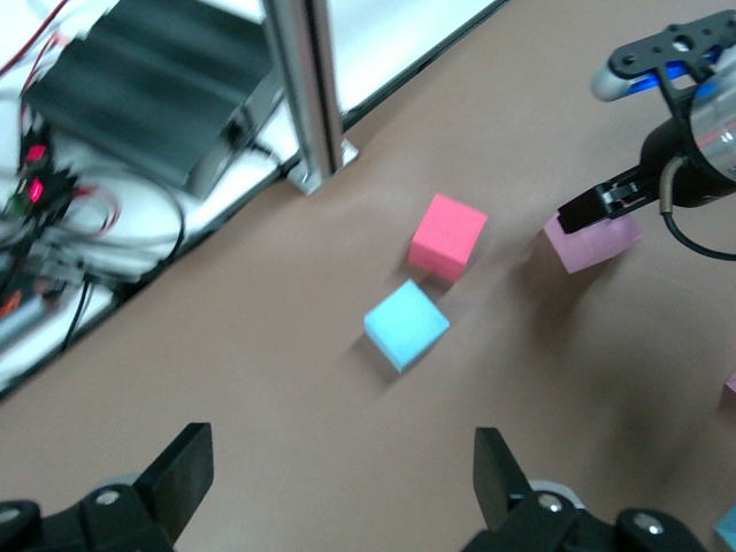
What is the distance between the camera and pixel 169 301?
1.631ft

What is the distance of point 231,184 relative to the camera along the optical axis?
21.93 inches

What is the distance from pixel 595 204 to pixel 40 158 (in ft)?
2.07

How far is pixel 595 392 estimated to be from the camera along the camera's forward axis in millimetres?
466

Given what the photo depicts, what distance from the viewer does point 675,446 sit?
44.9 cm

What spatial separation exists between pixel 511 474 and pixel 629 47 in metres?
0.34

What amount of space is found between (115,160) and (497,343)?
1.692ft

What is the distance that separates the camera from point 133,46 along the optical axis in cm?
54.7

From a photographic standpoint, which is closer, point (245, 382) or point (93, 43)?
point (245, 382)

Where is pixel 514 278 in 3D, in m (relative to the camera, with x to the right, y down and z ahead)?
(0.162, -0.002, 0.506)

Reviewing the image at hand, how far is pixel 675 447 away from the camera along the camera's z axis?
0.45m

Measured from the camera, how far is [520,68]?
59.8 centimetres

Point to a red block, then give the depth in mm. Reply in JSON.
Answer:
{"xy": [447, 236], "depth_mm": 457}

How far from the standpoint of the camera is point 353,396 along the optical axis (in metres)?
0.47

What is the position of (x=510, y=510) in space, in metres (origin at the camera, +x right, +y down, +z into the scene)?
(0.035, 0.058, 0.112)

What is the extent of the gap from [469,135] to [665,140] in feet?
0.86

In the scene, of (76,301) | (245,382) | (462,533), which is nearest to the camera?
(462,533)

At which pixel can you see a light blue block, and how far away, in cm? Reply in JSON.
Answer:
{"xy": [405, 326], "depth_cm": 42.9}

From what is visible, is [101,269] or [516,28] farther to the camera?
[516,28]
